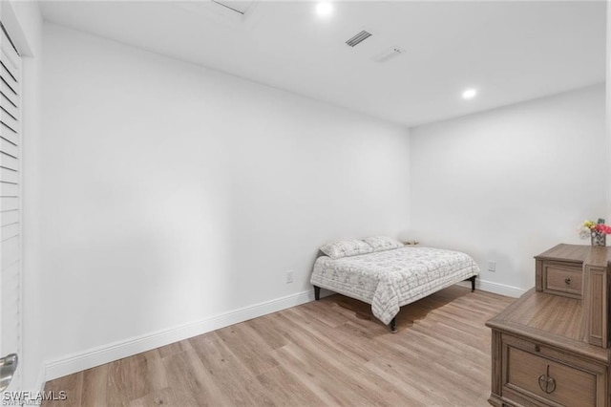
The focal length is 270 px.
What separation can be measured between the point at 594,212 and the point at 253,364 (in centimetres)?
394

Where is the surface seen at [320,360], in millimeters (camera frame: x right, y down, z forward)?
(119, 1260, 2170)

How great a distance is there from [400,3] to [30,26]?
227 centimetres

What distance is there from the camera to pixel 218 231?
9.01ft

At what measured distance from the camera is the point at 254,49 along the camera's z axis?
238 cm

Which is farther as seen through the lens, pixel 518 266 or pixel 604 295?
pixel 518 266

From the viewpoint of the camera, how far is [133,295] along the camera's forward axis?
2.28m

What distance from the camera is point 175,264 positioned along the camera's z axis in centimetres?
248

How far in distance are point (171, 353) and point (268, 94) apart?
2.75m

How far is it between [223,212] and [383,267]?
1790 millimetres

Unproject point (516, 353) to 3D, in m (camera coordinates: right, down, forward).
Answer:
(1.14, 0.80, 1.46)

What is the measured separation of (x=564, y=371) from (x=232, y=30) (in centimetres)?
295

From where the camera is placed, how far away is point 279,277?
3.19 m

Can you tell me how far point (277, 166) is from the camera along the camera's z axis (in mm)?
3186

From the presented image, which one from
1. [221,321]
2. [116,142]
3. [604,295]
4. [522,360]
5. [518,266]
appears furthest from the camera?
[518,266]

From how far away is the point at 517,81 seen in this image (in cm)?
295

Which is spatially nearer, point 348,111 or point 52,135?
point 52,135

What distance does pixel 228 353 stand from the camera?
7.52ft

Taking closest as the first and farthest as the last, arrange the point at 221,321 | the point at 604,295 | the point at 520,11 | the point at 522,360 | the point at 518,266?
1. the point at 604,295
2. the point at 522,360
3. the point at 520,11
4. the point at 221,321
5. the point at 518,266

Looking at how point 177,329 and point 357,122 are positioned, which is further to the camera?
point 357,122

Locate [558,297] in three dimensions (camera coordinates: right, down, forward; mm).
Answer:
(1778, 662, 1904)

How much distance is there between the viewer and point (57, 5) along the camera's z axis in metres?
1.82

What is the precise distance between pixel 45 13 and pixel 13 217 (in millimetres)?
1493
